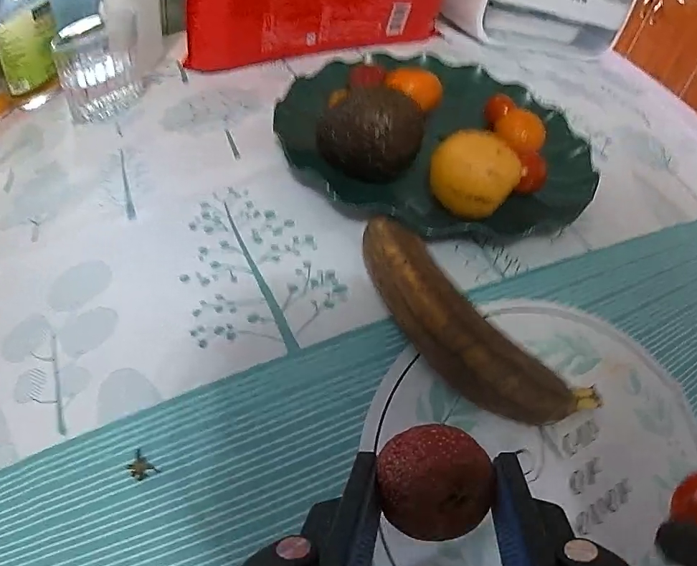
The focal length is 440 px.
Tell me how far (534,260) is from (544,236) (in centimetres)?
2.7

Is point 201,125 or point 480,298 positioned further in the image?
point 201,125

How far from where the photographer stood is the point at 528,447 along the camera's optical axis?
183 mm

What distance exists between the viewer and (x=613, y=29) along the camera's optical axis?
0.47 metres

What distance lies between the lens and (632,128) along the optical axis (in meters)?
0.41

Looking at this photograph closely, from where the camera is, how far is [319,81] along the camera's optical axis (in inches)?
13.35

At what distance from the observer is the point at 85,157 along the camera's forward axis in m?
0.31

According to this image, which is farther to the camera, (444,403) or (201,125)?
(201,125)

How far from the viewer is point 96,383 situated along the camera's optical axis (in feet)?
0.64

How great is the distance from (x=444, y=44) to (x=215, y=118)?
30.0cm

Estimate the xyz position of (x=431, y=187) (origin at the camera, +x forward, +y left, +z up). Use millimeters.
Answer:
(262, -49, 59)

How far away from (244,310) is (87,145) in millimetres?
239

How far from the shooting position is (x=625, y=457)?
0.589ft

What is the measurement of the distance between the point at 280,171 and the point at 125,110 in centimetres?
19.3

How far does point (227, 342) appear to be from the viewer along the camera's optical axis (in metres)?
0.21

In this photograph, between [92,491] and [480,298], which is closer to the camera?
[92,491]

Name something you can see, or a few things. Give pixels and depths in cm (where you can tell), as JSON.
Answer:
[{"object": "dark red fruit", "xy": [435, 490], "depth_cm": 9.3}, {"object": "brown banana", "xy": [460, 328], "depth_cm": 18.4}, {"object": "lemon", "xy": [474, 171], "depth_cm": 23.6}, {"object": "glass", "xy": [95, 74]}, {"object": "bottle", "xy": [24, 31]}, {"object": "plate", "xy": [575, 185], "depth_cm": 28.5}]

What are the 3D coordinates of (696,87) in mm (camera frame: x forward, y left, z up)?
(1349, -1432, 952)
